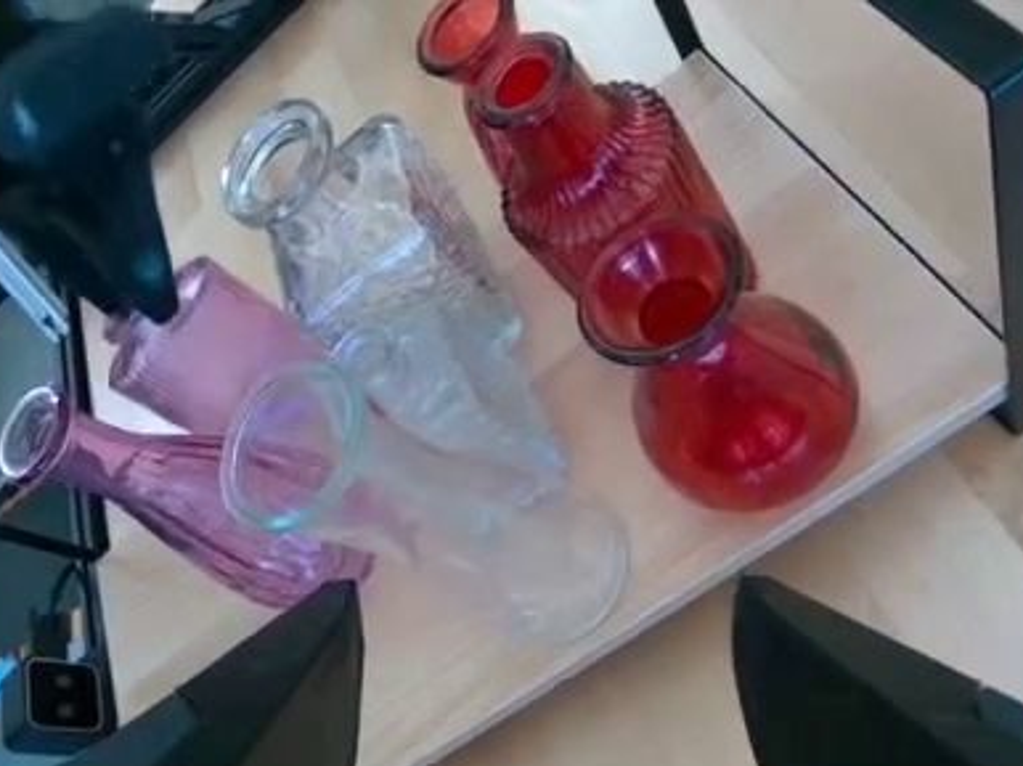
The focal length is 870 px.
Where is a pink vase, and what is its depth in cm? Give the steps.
Pixel: (155, 473)
Endpoints: (13, 408), (350, 576)
Size in the image = sqrt((350 - 13)^2 + (576 - 408)^2) = 377 px
Actual size: about 14.4 cm
Distance = focal length * actual size / size in the image = 870 * 14.4 / 377 = 33.2 cm
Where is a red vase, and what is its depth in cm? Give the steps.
Pixel: (748, 380)
Endpoints: (640, 436), (778, 301)
Size in the image = sqrt((778 - 640)^2 + (436 - 301)^2) = 193 px
Actual size: about 5.7 cm
Distance = focal length * actual size / size in the image = 870 * 5.7 / 193 = 25.7 cm
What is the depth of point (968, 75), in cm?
15.3
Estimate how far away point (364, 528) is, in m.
0.24
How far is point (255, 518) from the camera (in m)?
0.21
